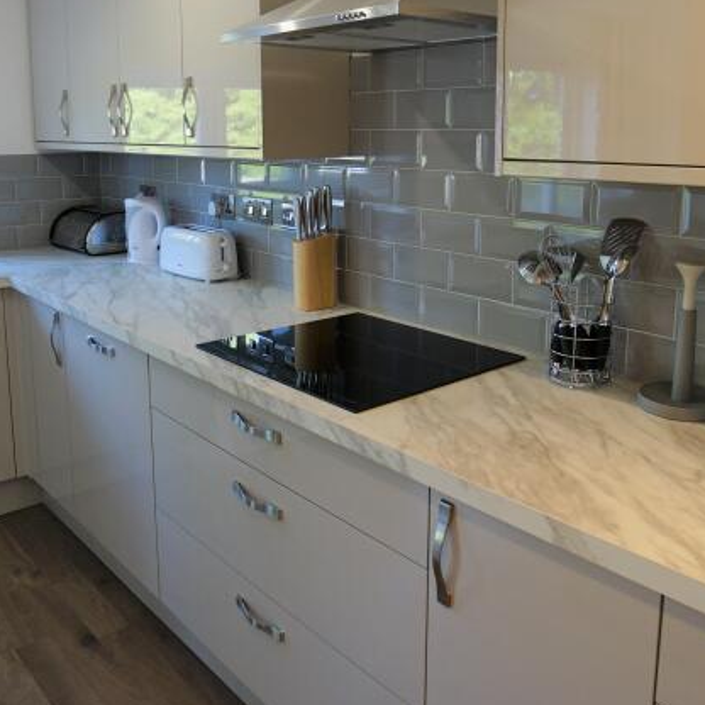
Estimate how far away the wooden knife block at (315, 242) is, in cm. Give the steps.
Edges: (315, 187), (315, 313)
Physical size ≈ 38.0 cm
Size in pixels = 313 - 187 = 126 px
Focal length ≈ 720 px
Depth = focal length * physical size / size in pixels = 720 * 38.0 / 126 = 217.1 cm
